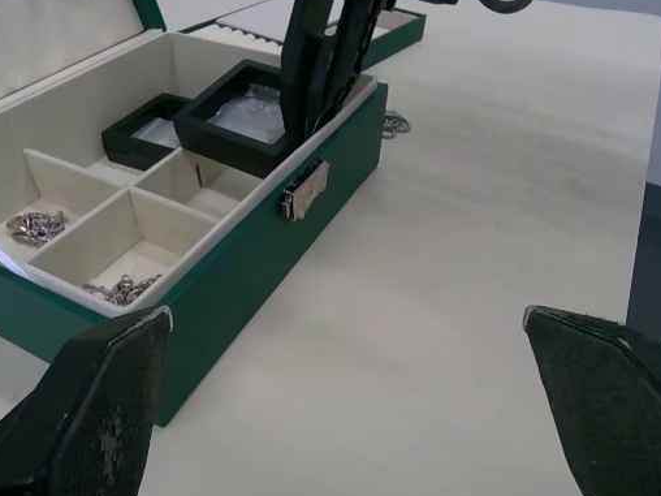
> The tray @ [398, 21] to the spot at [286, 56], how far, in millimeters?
312 millimeters
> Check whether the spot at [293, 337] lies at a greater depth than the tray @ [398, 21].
no
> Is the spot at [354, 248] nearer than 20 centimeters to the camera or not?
no
